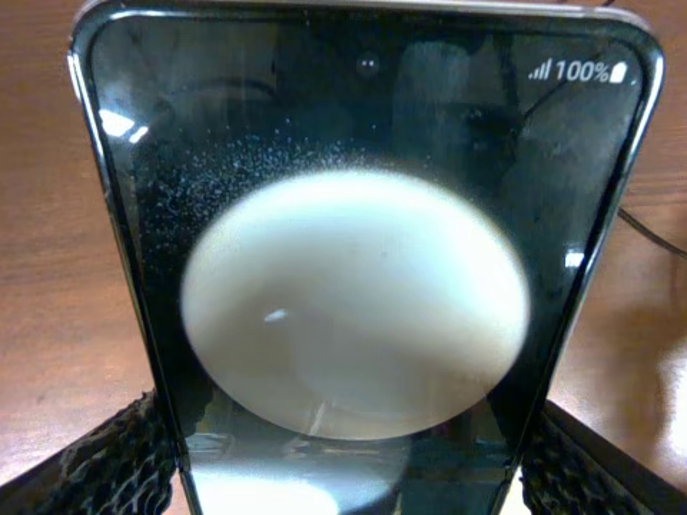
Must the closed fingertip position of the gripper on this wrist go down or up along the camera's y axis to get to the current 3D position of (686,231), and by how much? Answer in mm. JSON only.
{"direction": "up", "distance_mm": 57}

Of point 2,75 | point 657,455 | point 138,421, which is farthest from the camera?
point 657,455

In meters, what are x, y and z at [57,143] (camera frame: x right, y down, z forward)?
(-0.225, -0.090, 0.371)

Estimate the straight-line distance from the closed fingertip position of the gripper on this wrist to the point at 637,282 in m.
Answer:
0.384

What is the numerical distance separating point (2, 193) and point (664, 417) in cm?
58.3

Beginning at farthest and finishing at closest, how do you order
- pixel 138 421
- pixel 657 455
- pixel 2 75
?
pixel 657 455 → pixel 2 75 → pixel 138 421

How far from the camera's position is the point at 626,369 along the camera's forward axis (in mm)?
391

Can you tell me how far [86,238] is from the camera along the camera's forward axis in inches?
14.74

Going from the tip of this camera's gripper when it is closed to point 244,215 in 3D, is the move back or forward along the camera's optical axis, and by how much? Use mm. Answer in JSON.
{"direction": "back", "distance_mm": 17}

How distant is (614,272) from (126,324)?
0.407 metres

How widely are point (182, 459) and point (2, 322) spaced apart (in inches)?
14.48

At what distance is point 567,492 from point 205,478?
2.82 inches

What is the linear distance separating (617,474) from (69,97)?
1.399 ft

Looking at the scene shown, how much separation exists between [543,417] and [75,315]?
385mm

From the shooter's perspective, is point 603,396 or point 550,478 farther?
point 603,396

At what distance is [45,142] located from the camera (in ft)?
1.215

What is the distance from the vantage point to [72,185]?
14.66 inches

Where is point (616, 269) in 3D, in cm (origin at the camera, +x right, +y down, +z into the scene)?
(23.2, 1.0, 38.6)

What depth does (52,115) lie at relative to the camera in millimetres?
369

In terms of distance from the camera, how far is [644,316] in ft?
1.276

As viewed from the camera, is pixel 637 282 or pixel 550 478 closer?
pixel 550 478

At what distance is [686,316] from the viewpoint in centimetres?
39.0

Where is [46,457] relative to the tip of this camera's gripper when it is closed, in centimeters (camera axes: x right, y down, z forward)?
(-24.4, 12.9, 28.6)

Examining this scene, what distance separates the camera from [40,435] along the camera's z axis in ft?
1.250

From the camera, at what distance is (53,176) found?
0.372 m

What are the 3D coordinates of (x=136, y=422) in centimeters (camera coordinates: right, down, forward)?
(-3.5, 2.8, 8.0)

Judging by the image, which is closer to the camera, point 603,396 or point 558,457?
point 558,457
